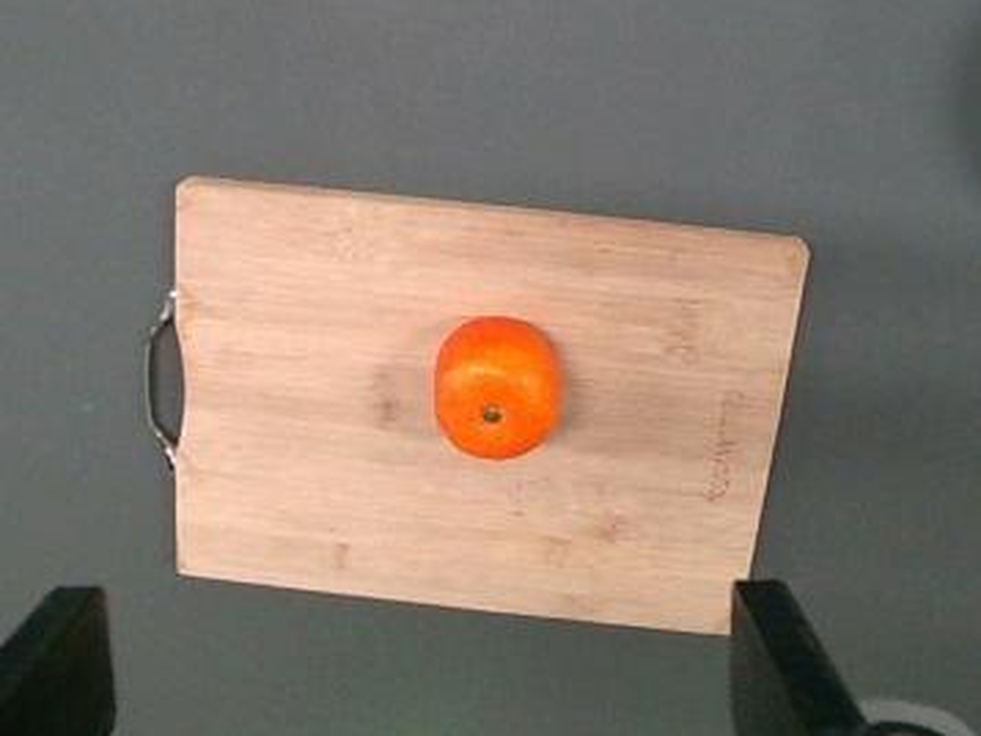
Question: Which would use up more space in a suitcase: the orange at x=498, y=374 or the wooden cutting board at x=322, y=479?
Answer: the wooden cutting board

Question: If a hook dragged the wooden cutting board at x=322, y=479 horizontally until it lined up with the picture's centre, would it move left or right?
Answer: right

